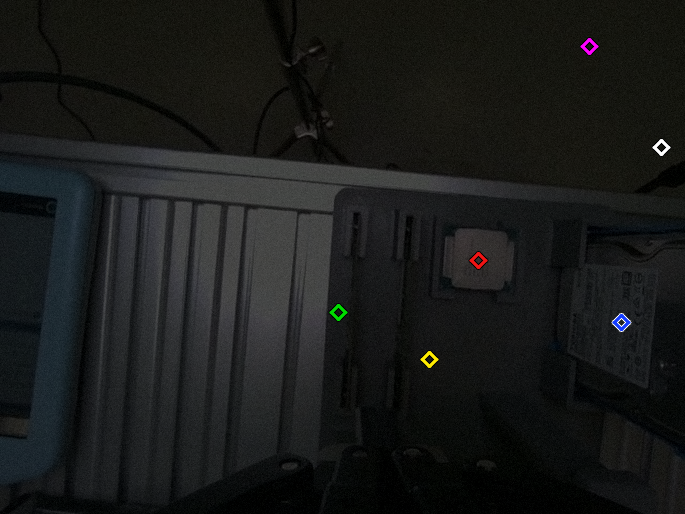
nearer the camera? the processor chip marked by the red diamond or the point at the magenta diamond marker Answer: the processor chip marked by the red diamond
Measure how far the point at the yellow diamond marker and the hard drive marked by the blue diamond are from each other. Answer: 12.5 centimetres
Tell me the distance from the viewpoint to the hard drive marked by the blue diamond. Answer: 23.3 centimetres
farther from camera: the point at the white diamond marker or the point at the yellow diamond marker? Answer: the point at the white diamond marker
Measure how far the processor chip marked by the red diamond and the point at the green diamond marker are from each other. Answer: 10.5 centimetres
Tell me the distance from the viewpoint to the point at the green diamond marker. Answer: 30.4 centimetres
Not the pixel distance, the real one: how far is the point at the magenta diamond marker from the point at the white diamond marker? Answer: 35.1 centimetres
